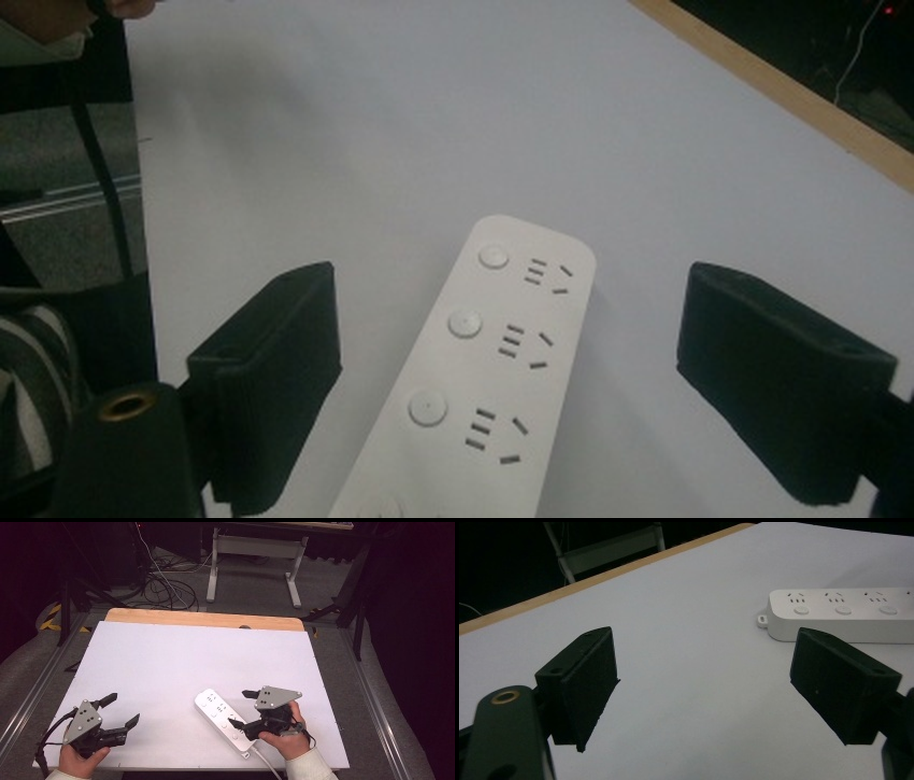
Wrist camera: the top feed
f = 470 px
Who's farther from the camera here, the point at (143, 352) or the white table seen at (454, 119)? white table seen at (454, 119)
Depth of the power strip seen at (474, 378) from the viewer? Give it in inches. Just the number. 7.7
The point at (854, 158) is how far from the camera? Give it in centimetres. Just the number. 38.8
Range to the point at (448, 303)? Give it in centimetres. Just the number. 21.9
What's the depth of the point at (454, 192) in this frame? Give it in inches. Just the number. 12.3
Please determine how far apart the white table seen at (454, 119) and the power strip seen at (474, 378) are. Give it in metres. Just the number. 0.232
